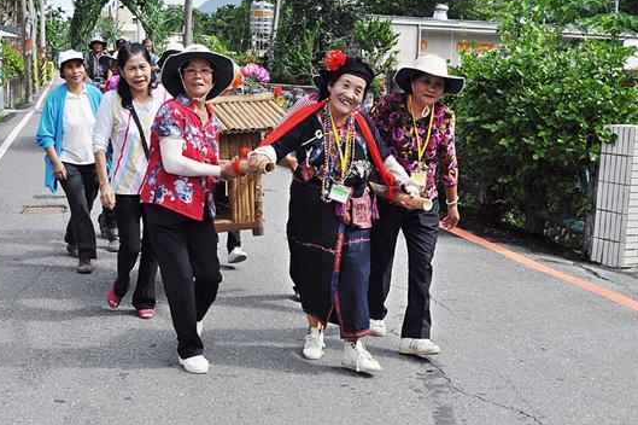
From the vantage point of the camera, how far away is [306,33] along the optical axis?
37.0 m

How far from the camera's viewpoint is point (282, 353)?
15.9ft

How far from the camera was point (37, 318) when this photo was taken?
531 centimetres

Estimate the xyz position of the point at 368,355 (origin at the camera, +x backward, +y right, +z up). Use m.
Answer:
(-4.52, 0.26, -0.74)

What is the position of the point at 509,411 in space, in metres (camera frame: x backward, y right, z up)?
(-4.10, 0.90, -0.93)

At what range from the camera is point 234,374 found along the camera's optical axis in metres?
4.49

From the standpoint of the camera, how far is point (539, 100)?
7.42 metres

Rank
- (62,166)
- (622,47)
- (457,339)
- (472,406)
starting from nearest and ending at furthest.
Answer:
(472,406) < (457,339) < (62,166) < (622,47)

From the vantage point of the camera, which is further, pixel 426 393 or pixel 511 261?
pixel 511 261

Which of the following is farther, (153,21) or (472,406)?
(153,21)

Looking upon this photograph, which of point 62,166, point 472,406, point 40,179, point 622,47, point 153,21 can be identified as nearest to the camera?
point 472,406

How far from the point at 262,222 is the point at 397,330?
1.15 m

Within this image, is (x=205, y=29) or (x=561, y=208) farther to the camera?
(x=205, y=29)

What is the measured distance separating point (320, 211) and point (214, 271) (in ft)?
2.17

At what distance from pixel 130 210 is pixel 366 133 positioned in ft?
5.74

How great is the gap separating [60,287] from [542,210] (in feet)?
14.2

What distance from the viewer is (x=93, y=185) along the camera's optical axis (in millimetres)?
6754

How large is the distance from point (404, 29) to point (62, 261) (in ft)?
78.8

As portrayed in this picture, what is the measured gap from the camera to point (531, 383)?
4.46 m

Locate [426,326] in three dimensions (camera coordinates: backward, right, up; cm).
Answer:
(-481, 59, -63)

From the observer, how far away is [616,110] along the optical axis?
7077 millimetres

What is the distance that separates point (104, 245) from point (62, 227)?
3.01 feet

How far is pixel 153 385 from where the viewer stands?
14.0 feet
